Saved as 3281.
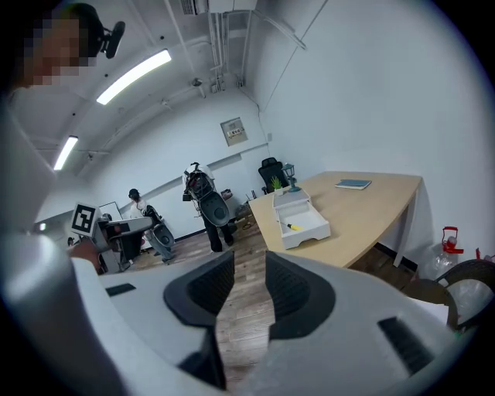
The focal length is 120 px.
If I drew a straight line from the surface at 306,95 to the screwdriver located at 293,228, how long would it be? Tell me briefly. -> Somewhere around 1.40 m.
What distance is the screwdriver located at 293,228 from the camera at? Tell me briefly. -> Roughly 0.47 m from the viewpoint.
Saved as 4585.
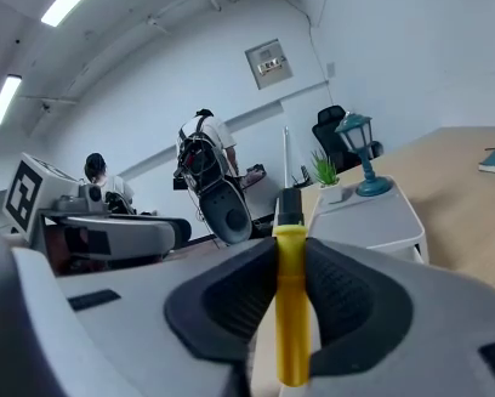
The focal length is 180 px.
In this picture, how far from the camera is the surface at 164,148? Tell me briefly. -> Somewhere near 2.57 m.
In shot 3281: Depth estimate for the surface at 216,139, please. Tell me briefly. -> Close to 2.40 m.
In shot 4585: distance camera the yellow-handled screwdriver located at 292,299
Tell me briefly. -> I'd say 0.11 m.
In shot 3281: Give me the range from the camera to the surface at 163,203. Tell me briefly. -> 2.56 m from the camera.
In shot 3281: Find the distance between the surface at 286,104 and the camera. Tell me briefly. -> About 1.38 m.
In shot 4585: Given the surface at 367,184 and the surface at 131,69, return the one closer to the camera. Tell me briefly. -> It's the surface at 367,184.
